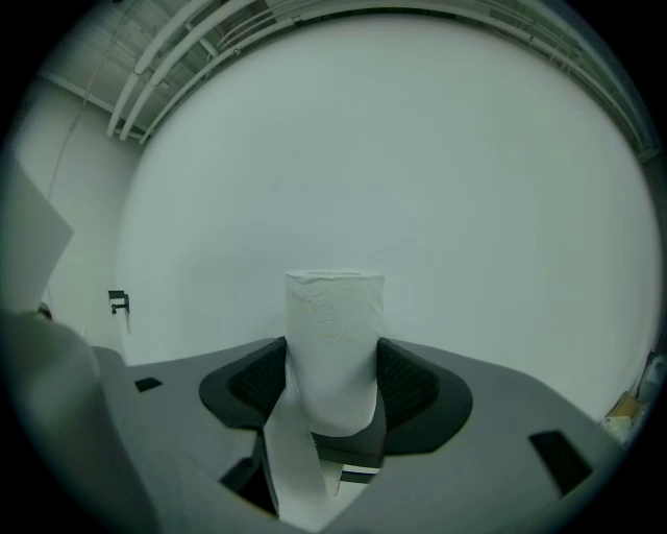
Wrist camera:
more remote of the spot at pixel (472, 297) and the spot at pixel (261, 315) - the spot at pixel (261, 315)
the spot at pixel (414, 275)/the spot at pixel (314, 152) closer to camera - the spot at pixel (414, 275)
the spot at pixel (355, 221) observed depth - 6.6 inches
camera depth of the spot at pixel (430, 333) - 5.5 inches
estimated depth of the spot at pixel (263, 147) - 8.5 inches
